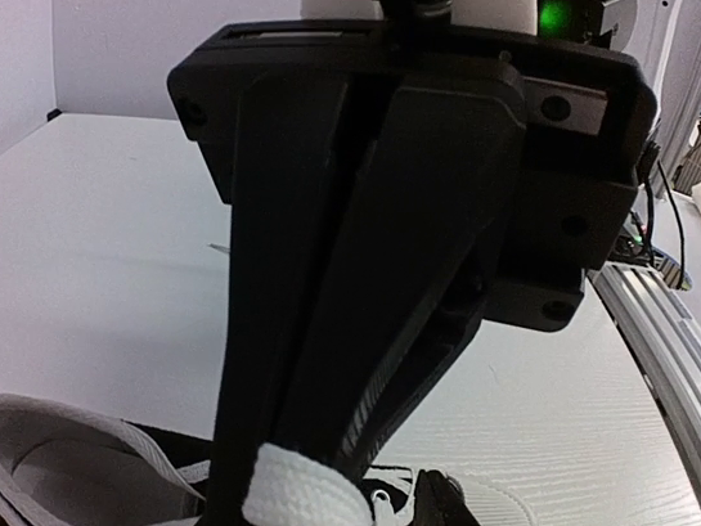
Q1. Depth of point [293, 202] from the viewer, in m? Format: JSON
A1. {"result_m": 0.062}

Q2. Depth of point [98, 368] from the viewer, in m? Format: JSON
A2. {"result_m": 0.230}

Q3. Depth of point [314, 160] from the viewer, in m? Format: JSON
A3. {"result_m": 0.063}

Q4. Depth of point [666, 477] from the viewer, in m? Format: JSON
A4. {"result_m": 0.225}

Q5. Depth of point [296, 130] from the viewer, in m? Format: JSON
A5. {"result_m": 0.066}

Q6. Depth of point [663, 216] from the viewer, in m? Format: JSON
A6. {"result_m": 0.601}

